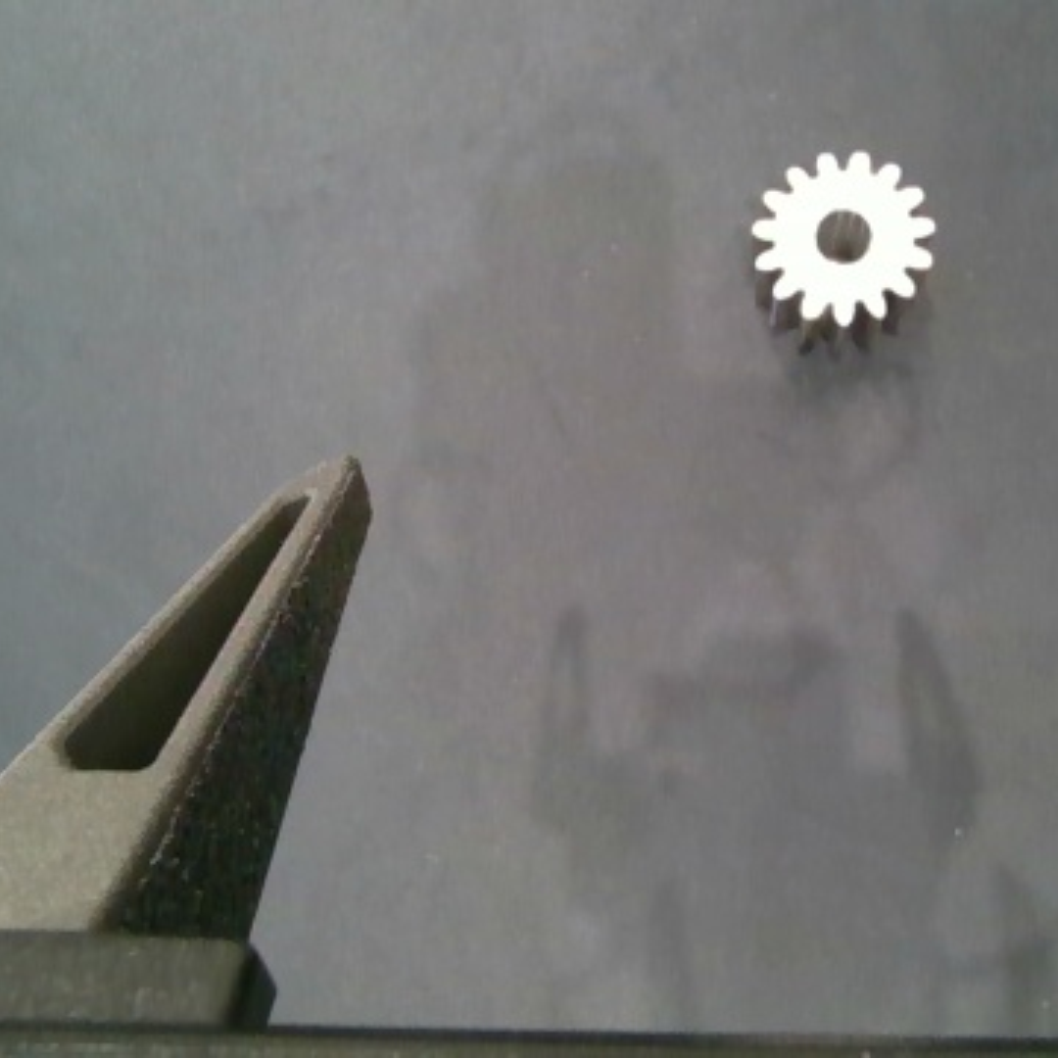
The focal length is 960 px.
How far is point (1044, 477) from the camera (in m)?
0.287
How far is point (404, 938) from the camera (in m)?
0.289
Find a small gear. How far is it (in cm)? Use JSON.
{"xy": [844, 233], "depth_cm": 27.7}
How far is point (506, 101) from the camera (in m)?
0.314
